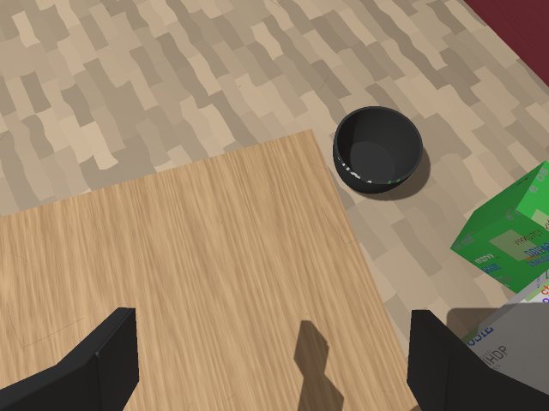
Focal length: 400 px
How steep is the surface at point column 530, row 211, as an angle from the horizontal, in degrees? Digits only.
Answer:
1
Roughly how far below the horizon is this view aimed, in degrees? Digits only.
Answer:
70
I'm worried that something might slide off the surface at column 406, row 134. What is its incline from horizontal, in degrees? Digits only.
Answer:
84
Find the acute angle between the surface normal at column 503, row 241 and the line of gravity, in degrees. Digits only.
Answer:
90
